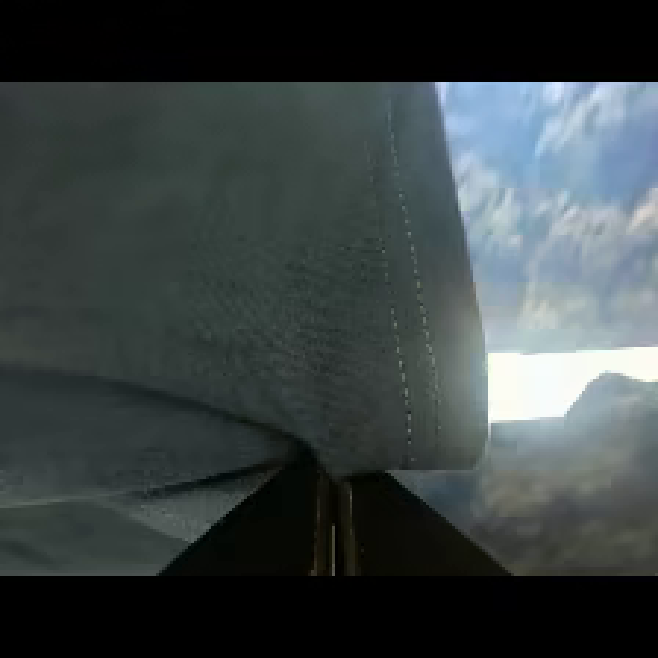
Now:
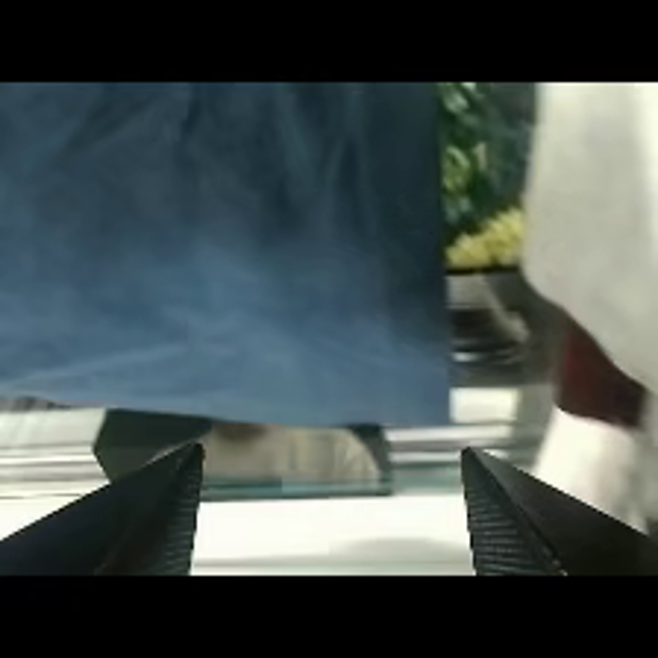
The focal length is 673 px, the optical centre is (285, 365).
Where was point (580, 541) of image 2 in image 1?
on the gripper
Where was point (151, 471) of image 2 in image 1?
on the gripper
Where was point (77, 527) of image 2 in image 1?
on the gripper
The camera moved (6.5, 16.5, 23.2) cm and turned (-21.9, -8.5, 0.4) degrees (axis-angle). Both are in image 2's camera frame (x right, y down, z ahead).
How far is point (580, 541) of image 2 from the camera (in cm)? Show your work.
Match in image 1: it moves with the camera, so can't triangulate
Estimated depth ≈ 11.3 cm
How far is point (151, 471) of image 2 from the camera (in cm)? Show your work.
Match in image 1: it moves with the camera, so can't triangulate
Estimated depth ≈ 14.5 cm
